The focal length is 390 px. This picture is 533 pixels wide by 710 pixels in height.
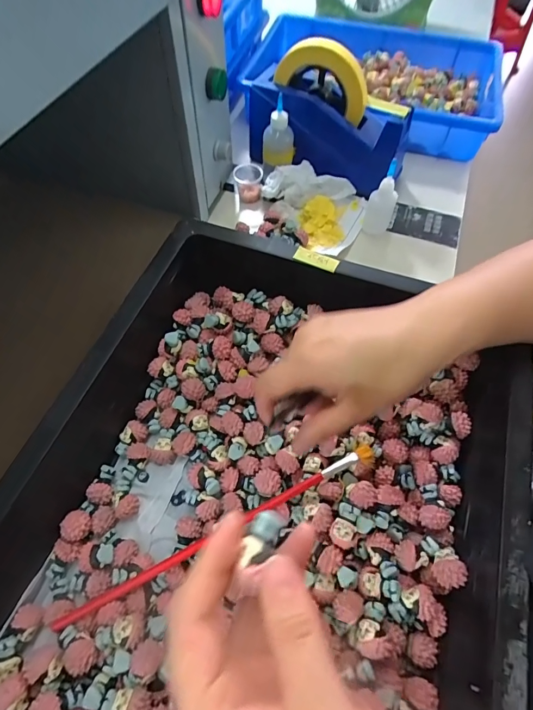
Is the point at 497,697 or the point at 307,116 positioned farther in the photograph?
the point at 307,116

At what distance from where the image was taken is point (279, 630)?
0.132 meters

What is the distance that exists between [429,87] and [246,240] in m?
0.501

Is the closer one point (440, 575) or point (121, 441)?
point (440, 575)

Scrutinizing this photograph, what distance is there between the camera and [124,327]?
30.7 cm

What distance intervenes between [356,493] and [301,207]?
0.367 meters

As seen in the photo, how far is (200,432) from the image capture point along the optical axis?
33.9 centimetres

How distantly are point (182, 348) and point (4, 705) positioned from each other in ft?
0.838

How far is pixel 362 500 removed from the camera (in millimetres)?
283

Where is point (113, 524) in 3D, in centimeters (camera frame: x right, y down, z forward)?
(-11.8, 13.0, 30.3)

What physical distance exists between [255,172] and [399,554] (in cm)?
47.7

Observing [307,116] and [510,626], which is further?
[307,116]

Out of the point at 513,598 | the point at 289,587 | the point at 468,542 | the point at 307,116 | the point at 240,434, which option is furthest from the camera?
the point at 307,116

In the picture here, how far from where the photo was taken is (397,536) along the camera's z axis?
0.919 feet

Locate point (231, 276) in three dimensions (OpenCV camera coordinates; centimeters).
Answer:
(-3.4, -7.6, 38.4)

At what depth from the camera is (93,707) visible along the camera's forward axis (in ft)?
0.769

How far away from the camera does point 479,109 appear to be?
1.986 ft

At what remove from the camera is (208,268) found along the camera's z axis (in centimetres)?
38.4

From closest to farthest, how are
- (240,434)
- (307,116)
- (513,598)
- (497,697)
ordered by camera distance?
(497,697)
(513,598)
(240,434)
(307,116)

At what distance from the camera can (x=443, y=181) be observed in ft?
1.975

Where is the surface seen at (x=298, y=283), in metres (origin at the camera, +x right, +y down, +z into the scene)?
(0.030, -0.066, 0.363)

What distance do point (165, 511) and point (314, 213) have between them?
37.1 cm

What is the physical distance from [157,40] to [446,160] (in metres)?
0.436
